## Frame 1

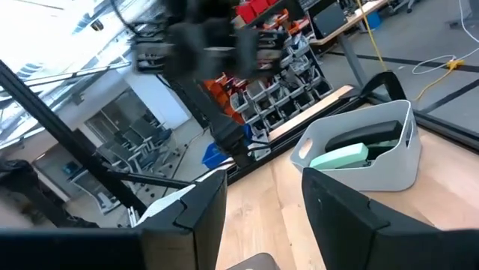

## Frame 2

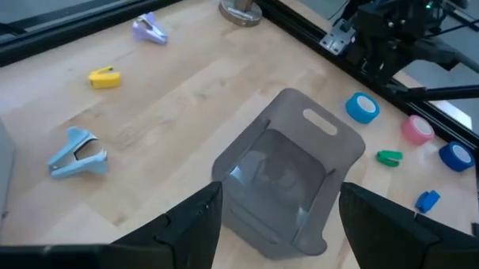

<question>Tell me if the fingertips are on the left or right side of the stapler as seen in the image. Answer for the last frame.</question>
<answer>Right.</answer>
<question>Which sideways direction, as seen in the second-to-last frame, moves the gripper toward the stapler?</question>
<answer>Right.</answer>
